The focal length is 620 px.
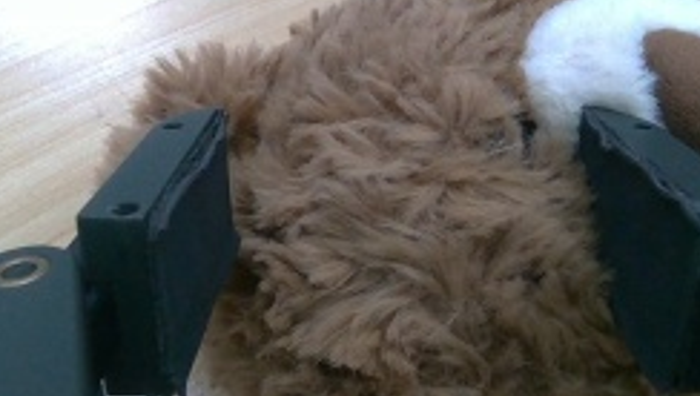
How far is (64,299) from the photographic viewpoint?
69 millimetres

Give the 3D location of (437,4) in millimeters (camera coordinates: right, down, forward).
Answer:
(17, -38, 119)

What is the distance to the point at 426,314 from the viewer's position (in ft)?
0.303

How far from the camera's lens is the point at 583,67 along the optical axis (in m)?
0.102

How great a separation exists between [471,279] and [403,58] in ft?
0.134

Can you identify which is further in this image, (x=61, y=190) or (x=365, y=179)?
(x=61, y=190)

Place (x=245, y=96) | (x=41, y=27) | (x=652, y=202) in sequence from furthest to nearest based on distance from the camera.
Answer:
(x=41, y=27)
(x=245, y=96)
(x=652, y=202)

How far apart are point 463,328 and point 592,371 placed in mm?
21

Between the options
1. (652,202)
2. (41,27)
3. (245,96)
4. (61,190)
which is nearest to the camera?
(652,202)

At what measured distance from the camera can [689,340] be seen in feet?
0.253

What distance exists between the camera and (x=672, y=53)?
9.9 cm

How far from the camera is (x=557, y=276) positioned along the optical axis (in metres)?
0.093

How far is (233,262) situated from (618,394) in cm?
6.3

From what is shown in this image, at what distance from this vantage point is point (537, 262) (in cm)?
9.3

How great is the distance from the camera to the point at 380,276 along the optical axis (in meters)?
0.094

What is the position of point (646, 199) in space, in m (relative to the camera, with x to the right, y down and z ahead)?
(0.040, 0.000, 0.082)

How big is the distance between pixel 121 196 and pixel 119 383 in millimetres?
25

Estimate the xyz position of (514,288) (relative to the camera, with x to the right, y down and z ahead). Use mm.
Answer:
(25, 13, 93)

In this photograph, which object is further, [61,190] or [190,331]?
[61,190]

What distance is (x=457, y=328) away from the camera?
93 mm

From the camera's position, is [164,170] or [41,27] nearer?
[164,170]

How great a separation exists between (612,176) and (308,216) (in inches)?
1.82

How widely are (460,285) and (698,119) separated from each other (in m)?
0.047
